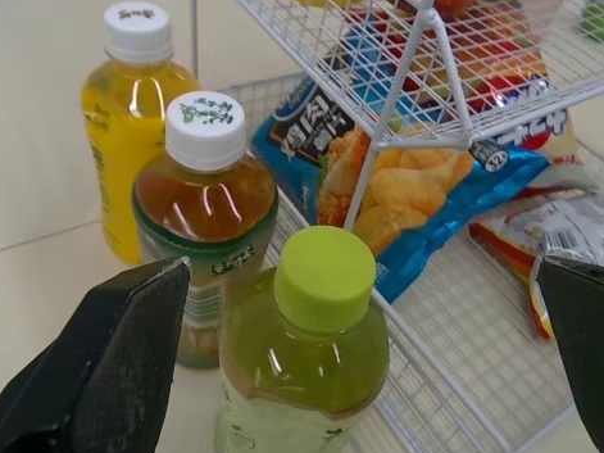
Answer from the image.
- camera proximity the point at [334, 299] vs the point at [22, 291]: point at [334, 299]
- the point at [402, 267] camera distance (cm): 29.8
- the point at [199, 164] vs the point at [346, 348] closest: point at [346, 348]
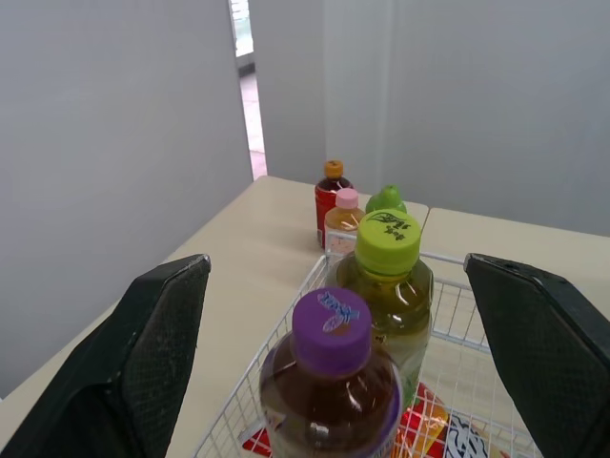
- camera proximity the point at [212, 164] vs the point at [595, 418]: point at [595, 418]
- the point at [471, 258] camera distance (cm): 10.2
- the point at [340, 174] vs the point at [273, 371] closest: point at [273, 371]
